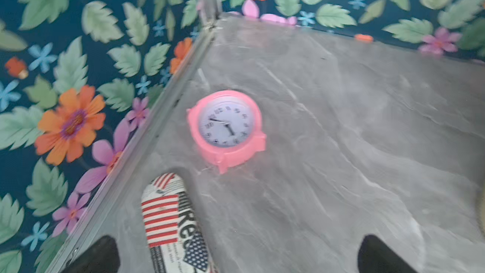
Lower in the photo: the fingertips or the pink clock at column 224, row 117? the fingertips
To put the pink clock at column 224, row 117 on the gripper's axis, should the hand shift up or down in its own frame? down
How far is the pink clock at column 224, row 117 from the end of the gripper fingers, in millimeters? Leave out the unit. 291
